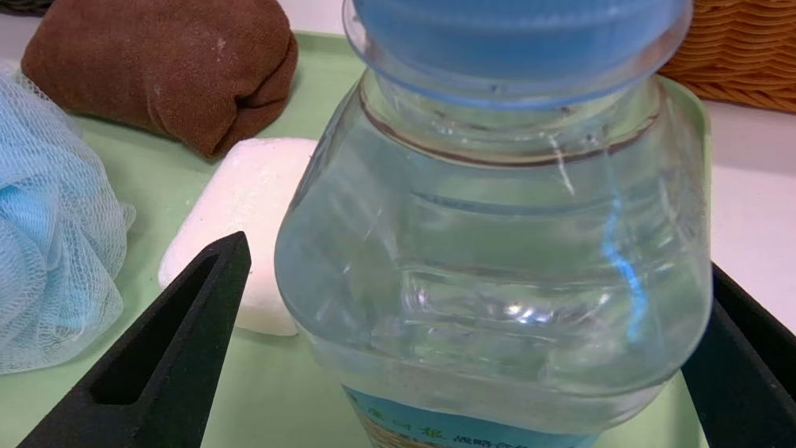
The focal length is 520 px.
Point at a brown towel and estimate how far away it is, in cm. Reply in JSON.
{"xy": [159, 55], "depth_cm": 23.6}
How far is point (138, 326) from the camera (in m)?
0.087
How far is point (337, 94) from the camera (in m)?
0.285
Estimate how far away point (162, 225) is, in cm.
24.3
